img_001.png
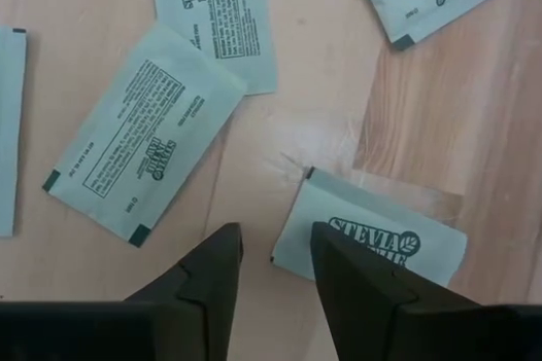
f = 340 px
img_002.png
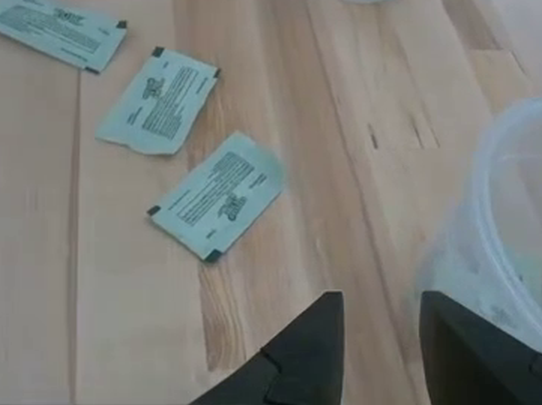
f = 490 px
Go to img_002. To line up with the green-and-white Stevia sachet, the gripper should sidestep left.
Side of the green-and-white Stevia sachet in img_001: right.
